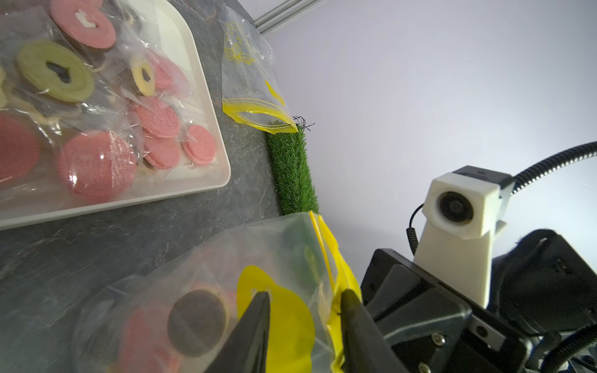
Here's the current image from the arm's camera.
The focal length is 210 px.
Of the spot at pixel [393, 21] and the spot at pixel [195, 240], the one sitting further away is the spot at pixel [393, 21].
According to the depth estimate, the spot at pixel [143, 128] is 18.6 centimeters from the camera.
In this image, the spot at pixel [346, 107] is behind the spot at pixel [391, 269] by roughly 49.4 centimeters.
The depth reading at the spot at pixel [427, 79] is 58.0 centimeters.
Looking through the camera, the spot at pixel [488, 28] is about 53.2 centimeters away.
